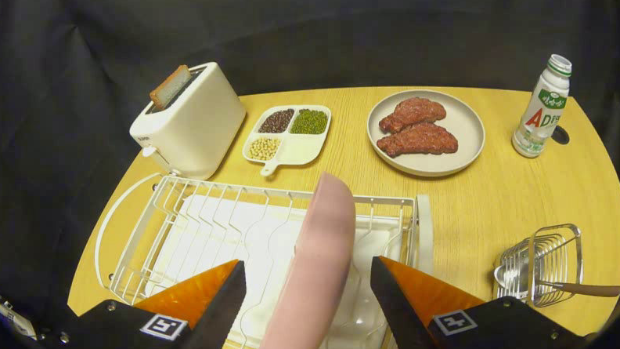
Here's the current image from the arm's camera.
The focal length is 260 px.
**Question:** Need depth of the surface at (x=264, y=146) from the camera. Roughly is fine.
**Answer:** approximately 48 cm

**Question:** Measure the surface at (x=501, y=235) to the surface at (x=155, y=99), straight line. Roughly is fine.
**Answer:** approximately 60 cm

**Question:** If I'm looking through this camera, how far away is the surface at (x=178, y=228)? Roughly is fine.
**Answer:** approximately 40 cm

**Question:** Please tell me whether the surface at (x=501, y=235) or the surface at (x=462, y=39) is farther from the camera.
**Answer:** the surface at (x=462, y=39)

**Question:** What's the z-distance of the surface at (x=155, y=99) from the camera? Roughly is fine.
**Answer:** approximately 38 cm

